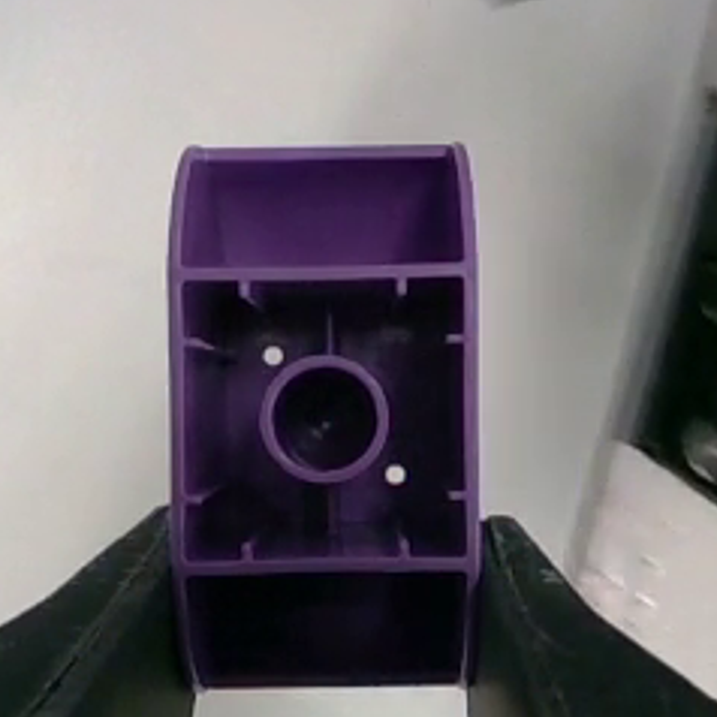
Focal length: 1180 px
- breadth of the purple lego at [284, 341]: 34 millimeters
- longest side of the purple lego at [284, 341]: 62 millimeters
